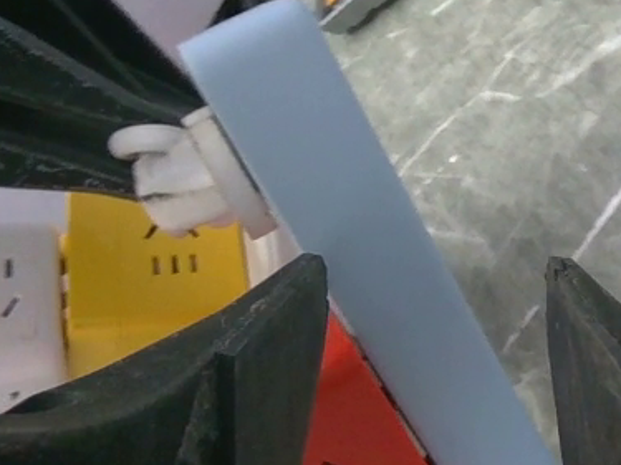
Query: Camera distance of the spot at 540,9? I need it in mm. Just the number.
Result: 318
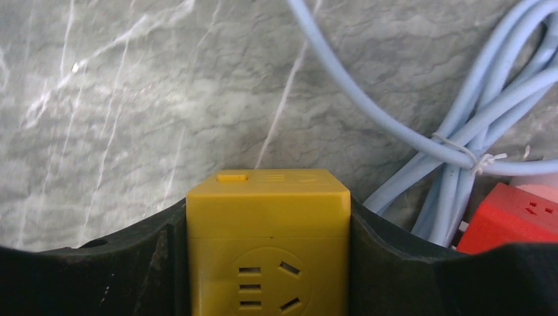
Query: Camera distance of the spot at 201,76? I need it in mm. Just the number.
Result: 143
